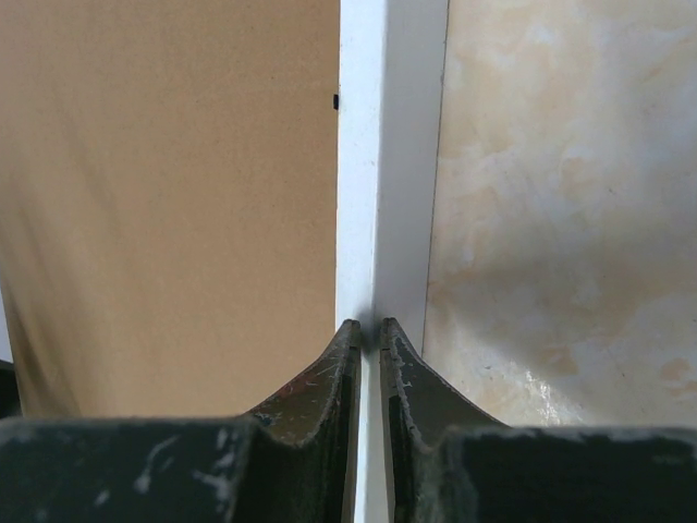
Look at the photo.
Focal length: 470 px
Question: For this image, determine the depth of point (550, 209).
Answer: 12.0 centimetres

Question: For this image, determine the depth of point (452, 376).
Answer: 15.6 centimetres

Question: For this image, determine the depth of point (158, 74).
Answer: 22.3 centimetres

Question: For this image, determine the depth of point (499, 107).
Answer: 12.6 centimetres

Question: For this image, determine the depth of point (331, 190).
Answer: 16.9 centimetres

